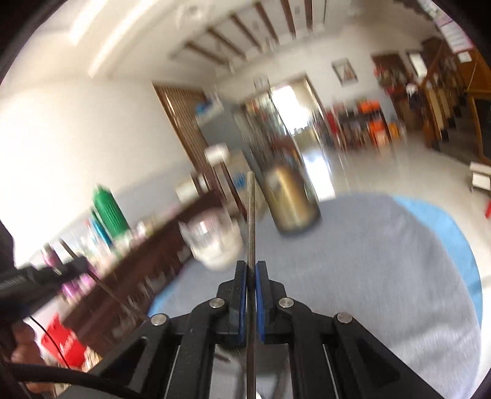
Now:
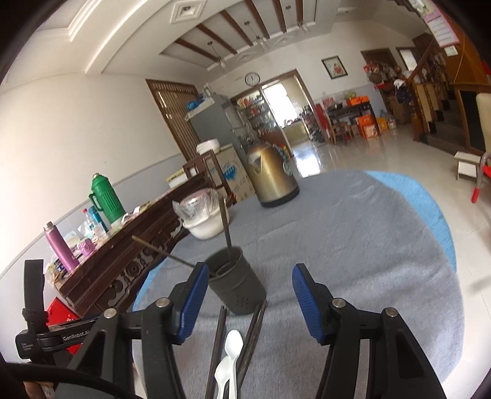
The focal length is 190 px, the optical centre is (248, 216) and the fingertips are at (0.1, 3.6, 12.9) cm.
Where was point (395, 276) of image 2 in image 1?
[427, 340]
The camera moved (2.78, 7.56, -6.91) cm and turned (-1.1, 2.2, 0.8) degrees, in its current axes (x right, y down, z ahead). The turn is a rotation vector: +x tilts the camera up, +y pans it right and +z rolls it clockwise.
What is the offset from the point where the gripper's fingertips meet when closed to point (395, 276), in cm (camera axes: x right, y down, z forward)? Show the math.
Match in image 1: (427, 340)
Lens distortion: too large to triangulate
Estimated depth ≈ 20.5 cm
Right of the camera ≈ 21.6 cm
Down from the camera ≈ 8.9 cm
Offset = (right, down, depth) − fingertips = (21.6, 8.9, 20.5) − (0.1, 3.6, 12.9) = (21.5, 5.3, 7.6) cm
Between the fingers? no
